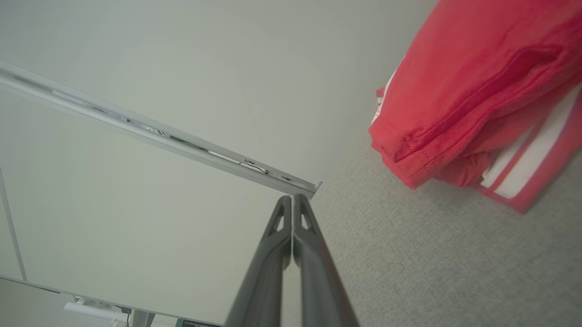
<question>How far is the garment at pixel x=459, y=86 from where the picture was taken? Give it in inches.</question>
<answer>5.2 in.</answer>
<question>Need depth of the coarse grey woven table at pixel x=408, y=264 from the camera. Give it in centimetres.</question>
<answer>18.3 cm.</answer>
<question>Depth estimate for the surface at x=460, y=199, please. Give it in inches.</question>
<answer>6.4 in.</answer>
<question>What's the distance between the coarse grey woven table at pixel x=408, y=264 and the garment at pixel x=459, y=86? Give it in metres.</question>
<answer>0.137 m.</answer>
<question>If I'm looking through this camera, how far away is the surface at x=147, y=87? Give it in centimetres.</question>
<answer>60.1 cm.</answer>
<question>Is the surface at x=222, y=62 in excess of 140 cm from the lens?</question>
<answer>No.</answer>
